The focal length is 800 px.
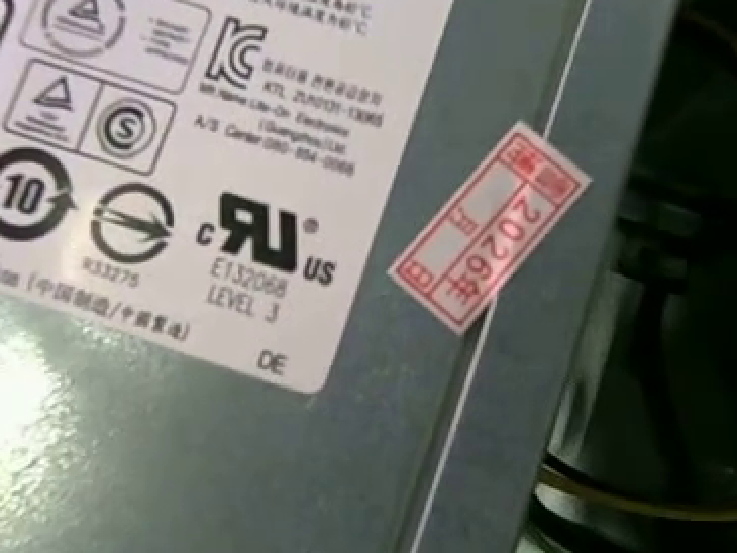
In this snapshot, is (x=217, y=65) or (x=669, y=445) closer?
(x=217, y=65)

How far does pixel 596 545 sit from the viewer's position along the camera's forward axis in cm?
19.3

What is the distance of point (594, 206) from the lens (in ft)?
0.192

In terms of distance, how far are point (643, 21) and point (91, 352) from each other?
0.157 ft

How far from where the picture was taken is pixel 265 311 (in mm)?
57

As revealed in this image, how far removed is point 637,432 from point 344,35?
173mm

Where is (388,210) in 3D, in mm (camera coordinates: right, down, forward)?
(1, -5, 58)

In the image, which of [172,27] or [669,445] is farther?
[669,445]

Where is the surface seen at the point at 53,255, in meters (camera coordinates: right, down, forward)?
(-0.023, -0.002, 0.057)

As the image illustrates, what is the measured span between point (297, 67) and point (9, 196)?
0.076 ft

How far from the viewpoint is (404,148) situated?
5.9cm

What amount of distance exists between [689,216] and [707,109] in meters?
0.058

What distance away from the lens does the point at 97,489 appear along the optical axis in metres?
0.055

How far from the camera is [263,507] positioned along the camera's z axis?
55mm

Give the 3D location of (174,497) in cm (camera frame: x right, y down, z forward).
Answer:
(-1.3, 1.5, 5.5)

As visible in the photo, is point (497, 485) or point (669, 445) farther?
point (669, 445)

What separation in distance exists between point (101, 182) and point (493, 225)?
2.9 centimetres

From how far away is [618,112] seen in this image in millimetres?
60

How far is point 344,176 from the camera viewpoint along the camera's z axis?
0.192ft

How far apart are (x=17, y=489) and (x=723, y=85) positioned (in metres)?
0.144

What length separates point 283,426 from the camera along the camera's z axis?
0.182 ft
